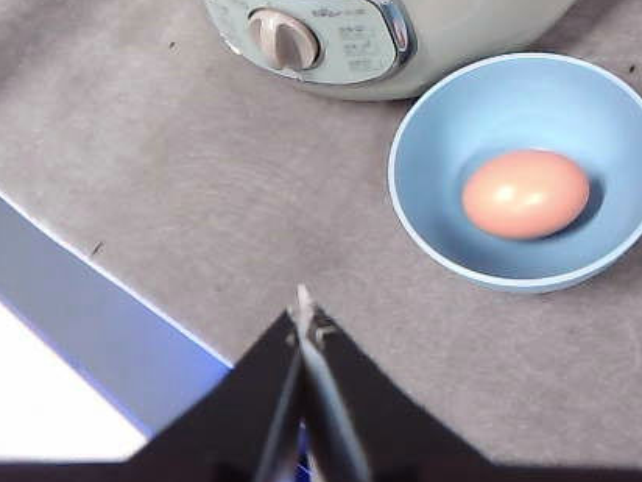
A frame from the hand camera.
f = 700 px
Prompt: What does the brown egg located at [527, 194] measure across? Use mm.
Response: 58 mm

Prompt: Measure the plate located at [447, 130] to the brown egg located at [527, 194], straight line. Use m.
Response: 0.057 m

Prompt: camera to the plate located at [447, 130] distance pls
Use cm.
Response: 36.7 cm

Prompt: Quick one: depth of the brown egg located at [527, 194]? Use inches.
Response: 13.1 in

